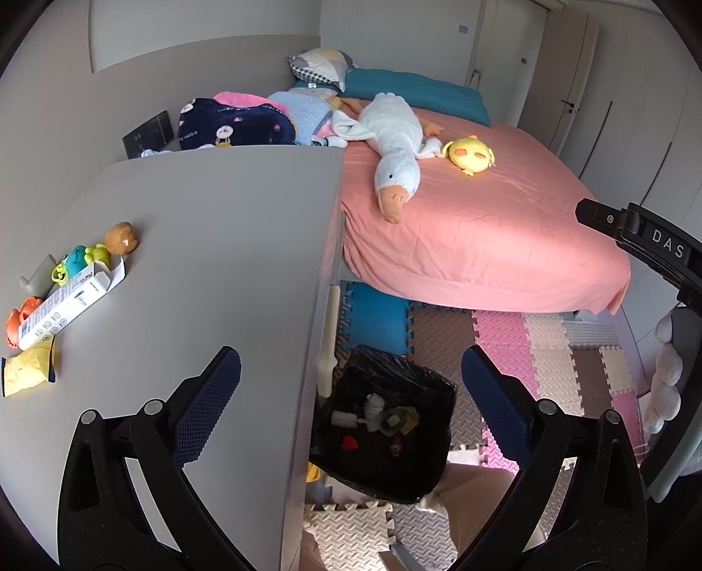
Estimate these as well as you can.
the point at (338, 475) observed depth (inches)	20.4
distance from camera to the point at (227, 449) (inches)	4.9
the point at (414, 400) depth from viewpoint (inches)	31.7
distance camera to the point at (188, 156) (inches)	13.6
